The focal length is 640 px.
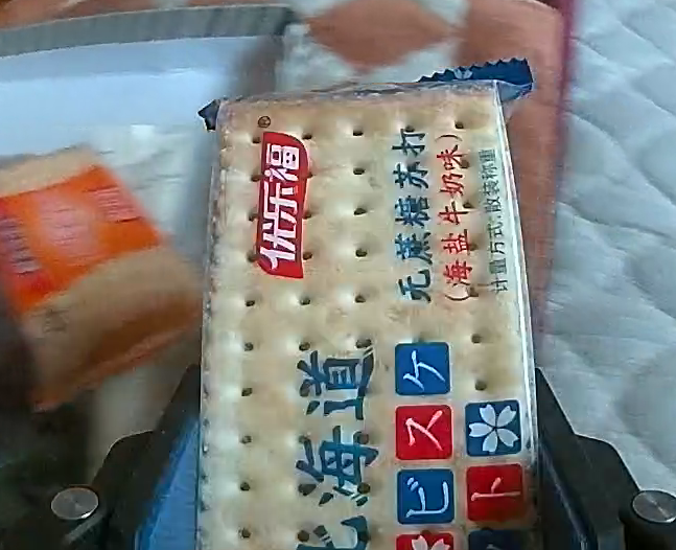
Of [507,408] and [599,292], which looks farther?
[599,292]

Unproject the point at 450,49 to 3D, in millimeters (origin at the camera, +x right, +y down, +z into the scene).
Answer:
(61, -123, 334)

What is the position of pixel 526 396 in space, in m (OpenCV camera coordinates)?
(0.030, 0.020, 0.101)

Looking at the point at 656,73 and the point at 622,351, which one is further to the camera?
the point at 656,73

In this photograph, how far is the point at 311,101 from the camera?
0.123 m

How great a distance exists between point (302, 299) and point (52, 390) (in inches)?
3.94

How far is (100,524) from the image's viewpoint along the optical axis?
3.06 inches

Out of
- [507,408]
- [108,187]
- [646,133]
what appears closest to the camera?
[507,408]

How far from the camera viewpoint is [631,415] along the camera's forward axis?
241 millimetres

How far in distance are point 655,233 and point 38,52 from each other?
349mm

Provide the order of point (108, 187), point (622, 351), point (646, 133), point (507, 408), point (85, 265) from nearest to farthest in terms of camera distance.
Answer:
point (507, 408) → point (85, 265) → point (108, 187) → point (622, 351) → point (646, 133)

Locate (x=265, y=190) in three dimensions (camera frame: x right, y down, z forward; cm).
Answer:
(-1.3, -1.5, 11.7)

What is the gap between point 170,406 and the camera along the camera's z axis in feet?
0.342

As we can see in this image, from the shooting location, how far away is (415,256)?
0.111 m

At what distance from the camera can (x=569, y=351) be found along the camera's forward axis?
262 mm

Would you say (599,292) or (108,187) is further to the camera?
(599,292)

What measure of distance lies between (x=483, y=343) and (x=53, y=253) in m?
0.150

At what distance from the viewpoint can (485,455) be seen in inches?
3.85

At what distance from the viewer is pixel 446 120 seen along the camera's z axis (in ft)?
0.388

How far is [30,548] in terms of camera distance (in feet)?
0.230

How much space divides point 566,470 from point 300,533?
4.2 cm

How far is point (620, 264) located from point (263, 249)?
22.0 cm

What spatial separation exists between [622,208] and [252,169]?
0.236 metres
